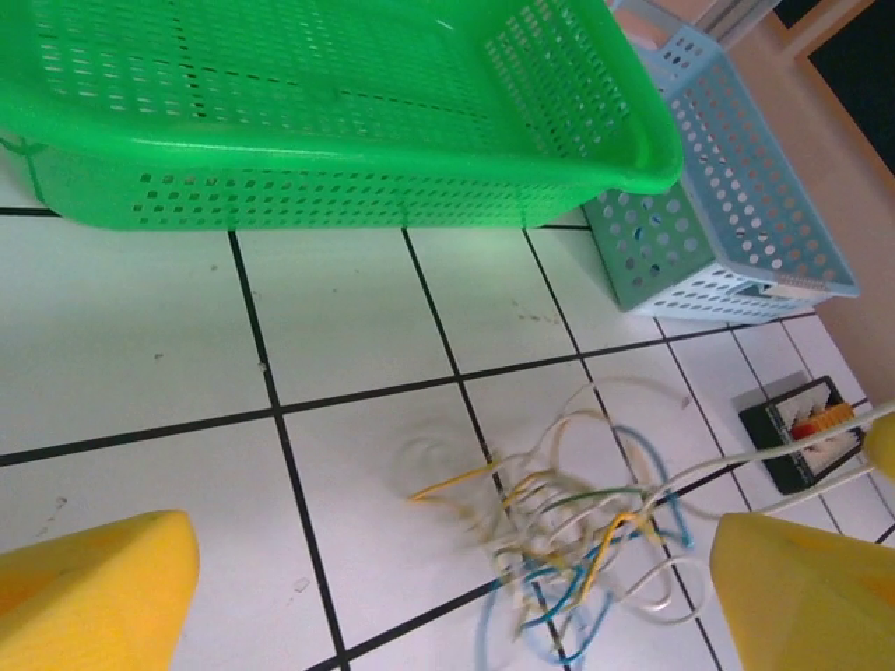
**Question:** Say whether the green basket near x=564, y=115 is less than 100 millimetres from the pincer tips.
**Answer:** no

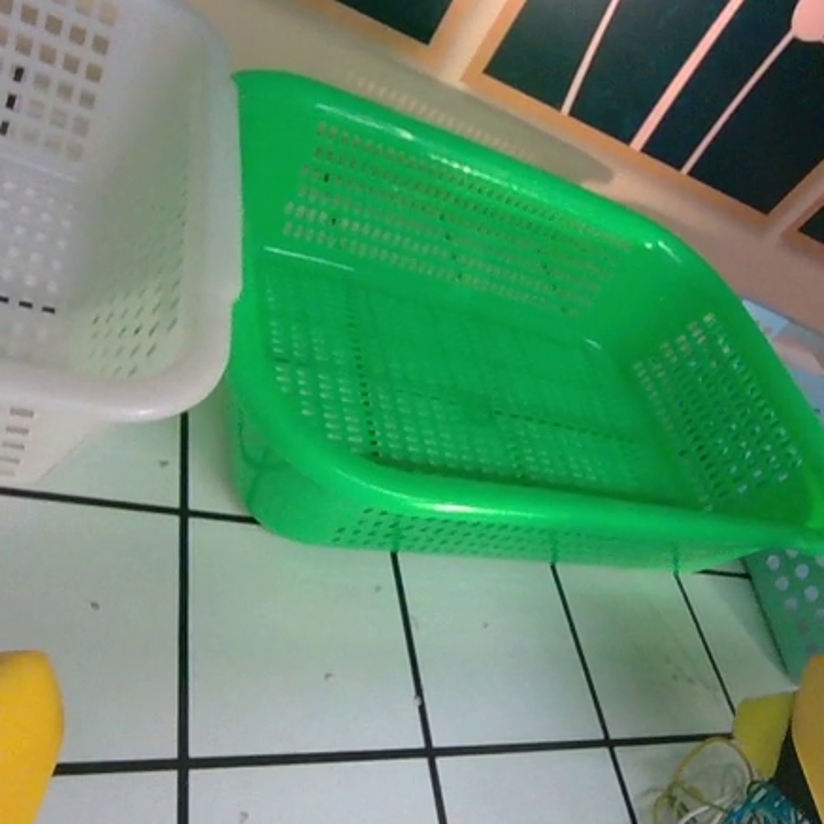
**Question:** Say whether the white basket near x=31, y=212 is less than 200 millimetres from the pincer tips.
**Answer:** no

